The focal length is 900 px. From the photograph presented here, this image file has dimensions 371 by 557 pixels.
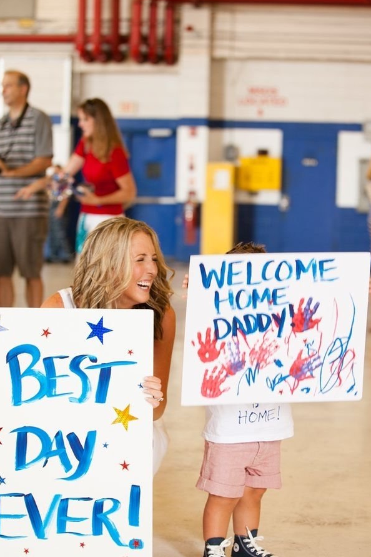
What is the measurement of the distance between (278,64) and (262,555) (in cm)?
1035

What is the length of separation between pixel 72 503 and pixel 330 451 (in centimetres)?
152

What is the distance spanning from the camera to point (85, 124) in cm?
492

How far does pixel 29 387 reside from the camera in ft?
7.19

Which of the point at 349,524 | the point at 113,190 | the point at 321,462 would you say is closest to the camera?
the point at 349,524

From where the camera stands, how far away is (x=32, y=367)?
2192mm

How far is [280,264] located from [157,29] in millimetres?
10070

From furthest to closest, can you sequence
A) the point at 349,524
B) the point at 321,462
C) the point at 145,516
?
the point at 321,462
the point at 349,524
the point at 145,516

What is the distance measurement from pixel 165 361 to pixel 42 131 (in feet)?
9.52

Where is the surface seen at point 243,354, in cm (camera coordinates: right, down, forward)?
(14, 19, 223)

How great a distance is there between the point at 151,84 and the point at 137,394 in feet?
33.4

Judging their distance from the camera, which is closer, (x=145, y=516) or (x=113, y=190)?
(x=145, y=516)

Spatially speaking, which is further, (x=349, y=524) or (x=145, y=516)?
(x=349, y=524)

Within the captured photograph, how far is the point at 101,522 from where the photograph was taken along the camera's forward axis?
7.14 feet

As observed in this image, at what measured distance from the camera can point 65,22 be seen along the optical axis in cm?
1192

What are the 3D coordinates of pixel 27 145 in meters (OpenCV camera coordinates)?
(-0.89, -0.75, 5.05)

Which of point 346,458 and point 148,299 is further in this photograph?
point 346,458

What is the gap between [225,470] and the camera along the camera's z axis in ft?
7.35

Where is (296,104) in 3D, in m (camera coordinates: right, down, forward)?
(1.49, -2.32, 12.02)

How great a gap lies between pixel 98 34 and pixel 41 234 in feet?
22.9

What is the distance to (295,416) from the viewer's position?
4046 millimetres

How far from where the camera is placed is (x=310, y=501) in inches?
112

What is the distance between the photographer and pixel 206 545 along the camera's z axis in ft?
7.36
